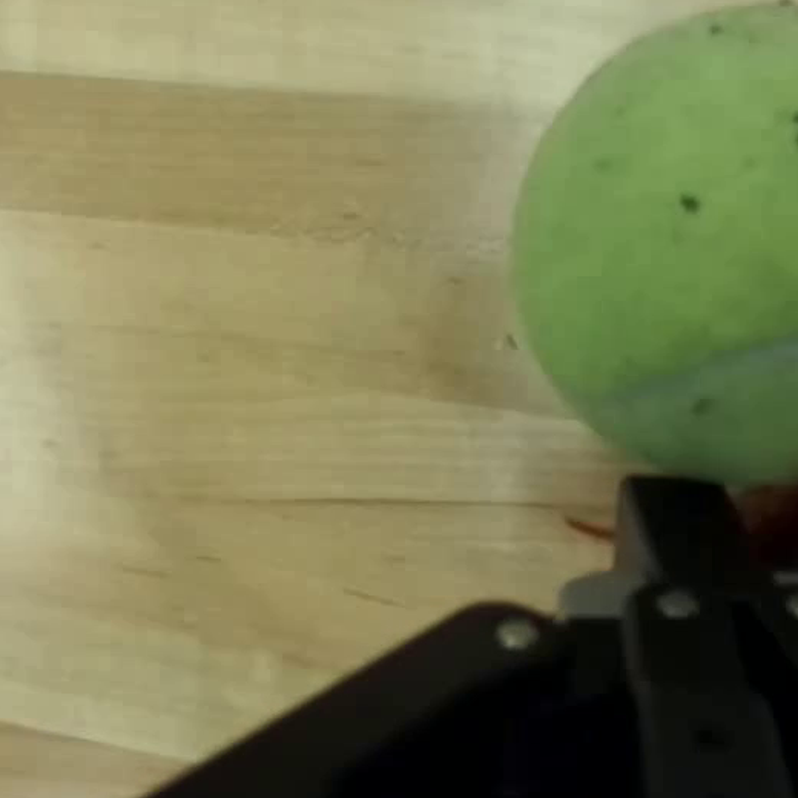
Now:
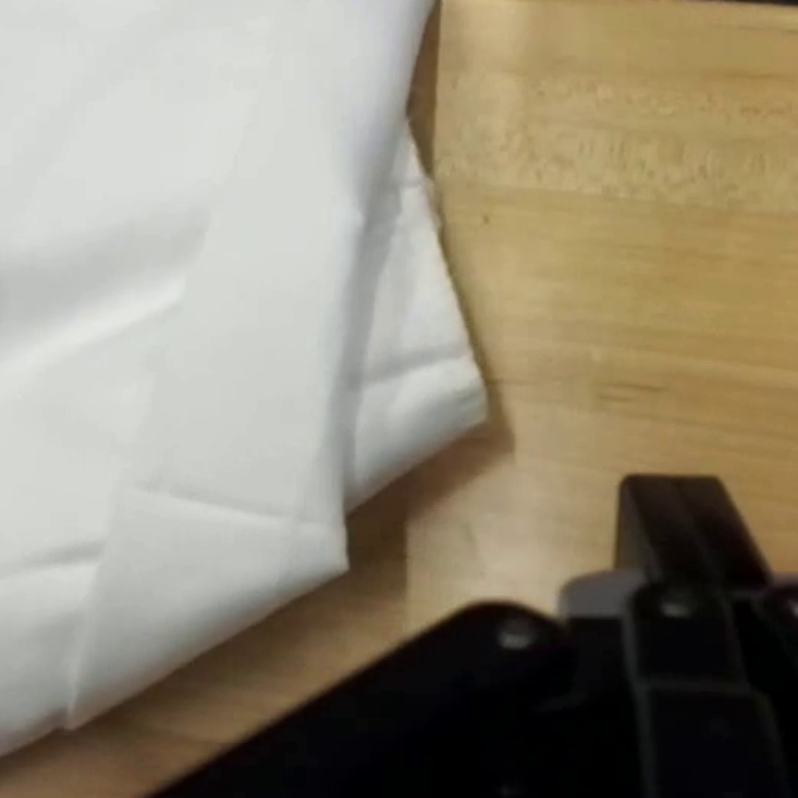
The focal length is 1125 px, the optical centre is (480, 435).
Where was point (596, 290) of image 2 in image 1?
out of view
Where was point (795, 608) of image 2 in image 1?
on the gripper
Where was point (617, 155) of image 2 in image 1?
out of view
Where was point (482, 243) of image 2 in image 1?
out of view
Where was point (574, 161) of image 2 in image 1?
out of view
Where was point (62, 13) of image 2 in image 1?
out of view
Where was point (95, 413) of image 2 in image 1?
out of view
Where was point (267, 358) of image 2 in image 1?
out of view
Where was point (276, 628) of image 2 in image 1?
out of view
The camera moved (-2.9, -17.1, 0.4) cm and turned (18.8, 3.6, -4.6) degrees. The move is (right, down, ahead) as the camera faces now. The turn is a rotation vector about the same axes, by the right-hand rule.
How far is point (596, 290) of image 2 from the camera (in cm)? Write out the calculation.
Match in image 1: out of view, so can't triangulate
Depth by eye ~ 24.2 cm
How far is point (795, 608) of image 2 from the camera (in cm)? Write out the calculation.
Match in image 1: it moves with the camera, so can't triangulate
Depth by eye ~ 12.5 cm
